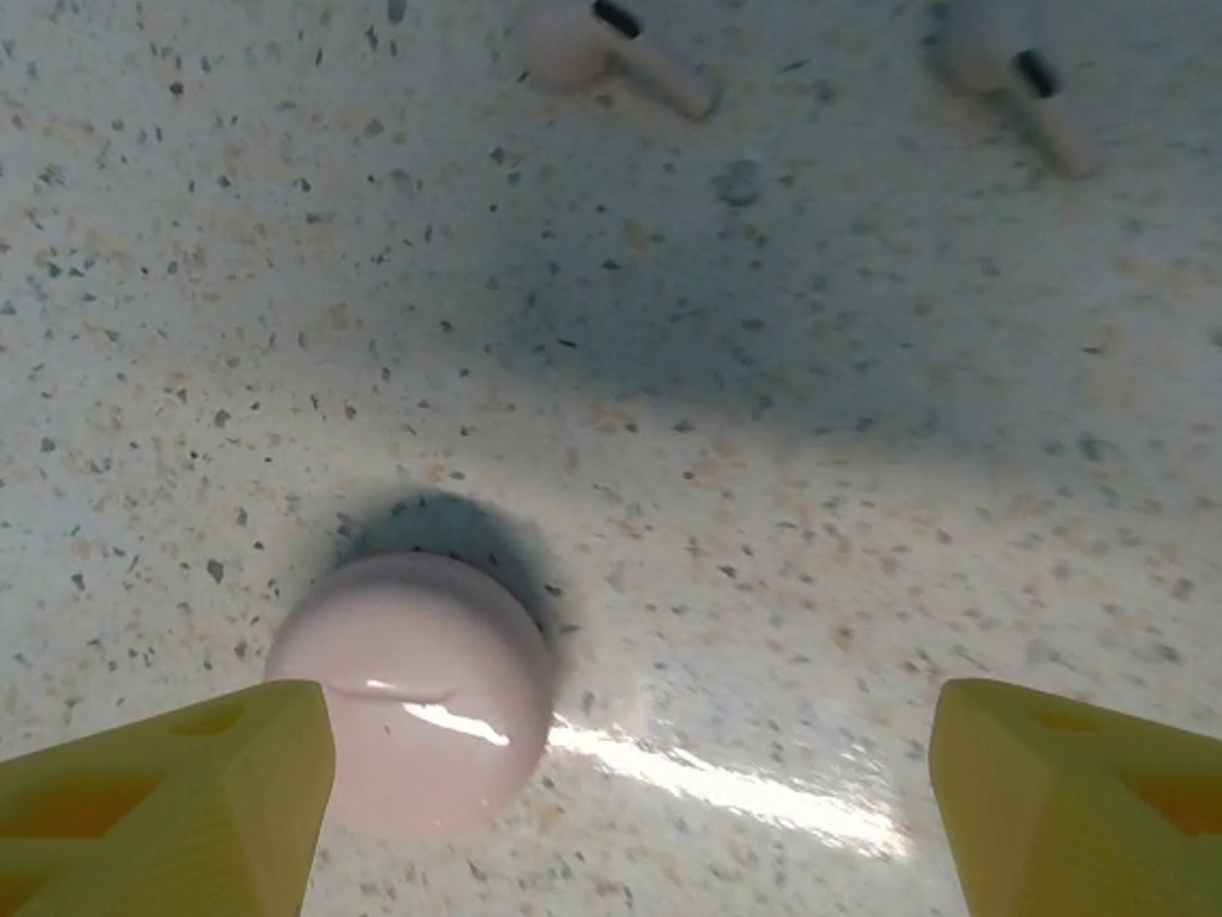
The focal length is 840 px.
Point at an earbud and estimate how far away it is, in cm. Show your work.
Pixel: (574, 31)
Edge pixels: (521, 13), (707, 112)
Size in the image = sqrt((707 - 521)**2 + (112 - 13)**2) = 211 px
Actual size ~ 3.3 cm
Depth = focal length * actual size / size in the image = 840 * 3.3 / 211 = 13.1 cm
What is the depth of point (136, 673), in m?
0.16
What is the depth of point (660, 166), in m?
0.14
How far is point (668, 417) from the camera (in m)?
0.14
